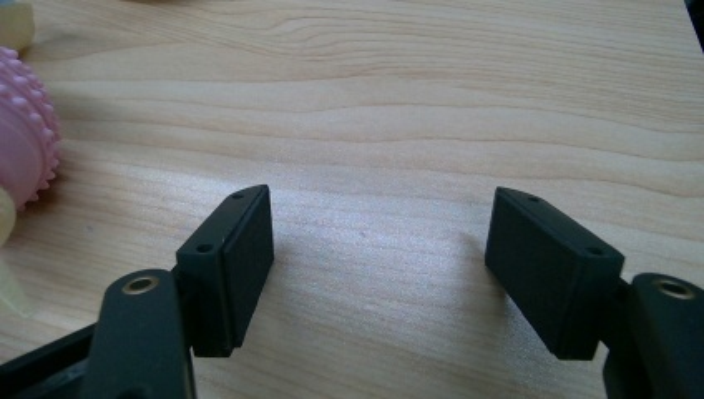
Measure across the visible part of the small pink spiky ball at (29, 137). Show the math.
Real size: about 3.6 cm
Opposite edges: (29, 68), (29, 200)
Size in the image = 200 - 68 = 132 px
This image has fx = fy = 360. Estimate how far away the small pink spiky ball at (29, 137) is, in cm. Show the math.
Distance from the camera = focal length * real size / size in the image = 360 * 3.6 / 132 = 9.8 cm
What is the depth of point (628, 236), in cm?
10.6
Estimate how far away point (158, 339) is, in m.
0.050
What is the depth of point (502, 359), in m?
0.090
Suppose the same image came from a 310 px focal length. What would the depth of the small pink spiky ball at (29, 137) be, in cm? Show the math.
Distance from the camera = focal length * real size / size in the image = 310 * 3.6 / 132 = 8.5 cm
